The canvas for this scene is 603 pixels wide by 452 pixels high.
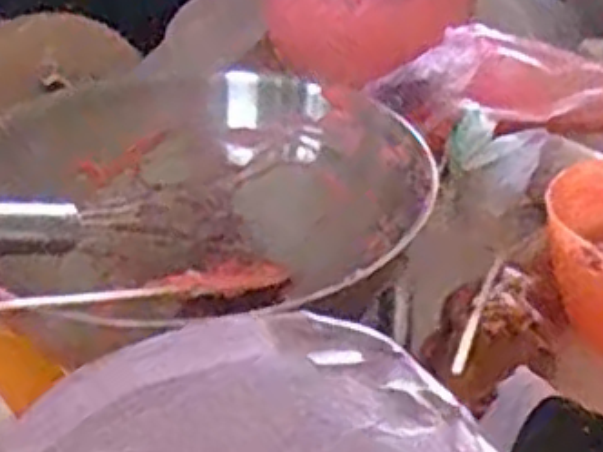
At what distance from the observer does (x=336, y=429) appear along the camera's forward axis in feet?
0.99

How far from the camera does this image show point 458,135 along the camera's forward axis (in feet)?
1.99

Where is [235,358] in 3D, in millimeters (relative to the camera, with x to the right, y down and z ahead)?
(-20, 40, 328)

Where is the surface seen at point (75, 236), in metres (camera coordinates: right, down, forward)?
(-0.109, 0.005, 0.531)

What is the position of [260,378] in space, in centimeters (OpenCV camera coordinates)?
(-1.2, 4.5, 32.0)

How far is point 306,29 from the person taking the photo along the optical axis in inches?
32.02

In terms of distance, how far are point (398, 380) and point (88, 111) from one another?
1.155 feet

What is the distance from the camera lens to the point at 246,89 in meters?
0.60

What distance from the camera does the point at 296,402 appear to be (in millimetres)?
312

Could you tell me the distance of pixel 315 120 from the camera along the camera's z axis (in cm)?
60.0

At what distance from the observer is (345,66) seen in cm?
83.2

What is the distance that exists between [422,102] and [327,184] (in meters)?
0.09

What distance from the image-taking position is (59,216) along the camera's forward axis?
520 millimetres

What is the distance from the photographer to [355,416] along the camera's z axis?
1.004ft
